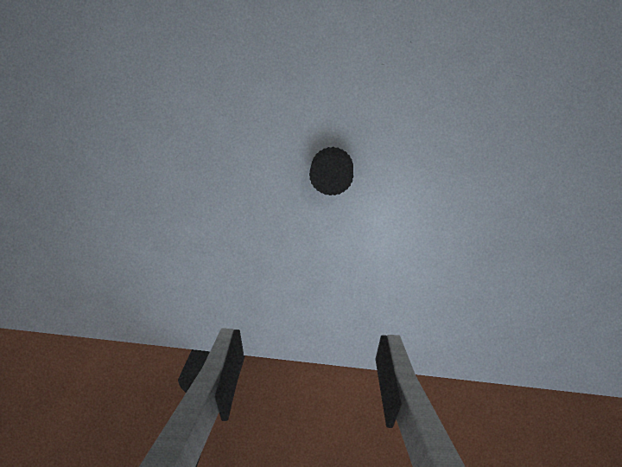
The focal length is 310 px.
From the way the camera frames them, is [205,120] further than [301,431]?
No

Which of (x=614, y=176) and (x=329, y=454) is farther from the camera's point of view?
(x=329, y=454)

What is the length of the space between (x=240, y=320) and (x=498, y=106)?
35.9cm

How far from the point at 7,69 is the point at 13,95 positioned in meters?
0.02

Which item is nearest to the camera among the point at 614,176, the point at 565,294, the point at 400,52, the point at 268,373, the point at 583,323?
the point at 400,52

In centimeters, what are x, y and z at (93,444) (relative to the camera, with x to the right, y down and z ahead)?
(-37.7, 36.5, 53.4)

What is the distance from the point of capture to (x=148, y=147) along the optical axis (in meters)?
0.27

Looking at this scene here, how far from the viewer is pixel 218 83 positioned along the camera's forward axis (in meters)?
0.24

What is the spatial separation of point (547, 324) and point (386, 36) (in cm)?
35.4

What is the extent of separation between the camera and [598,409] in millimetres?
606

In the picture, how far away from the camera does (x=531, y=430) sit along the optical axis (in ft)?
1.88

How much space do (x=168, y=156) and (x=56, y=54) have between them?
0.10 metres

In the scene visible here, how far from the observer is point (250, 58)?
0.22 meters

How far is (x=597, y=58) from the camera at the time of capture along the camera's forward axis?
0.667 feet

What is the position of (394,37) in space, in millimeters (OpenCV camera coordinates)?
(56, -132, 208)

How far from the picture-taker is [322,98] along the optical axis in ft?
0.77

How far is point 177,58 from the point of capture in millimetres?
229
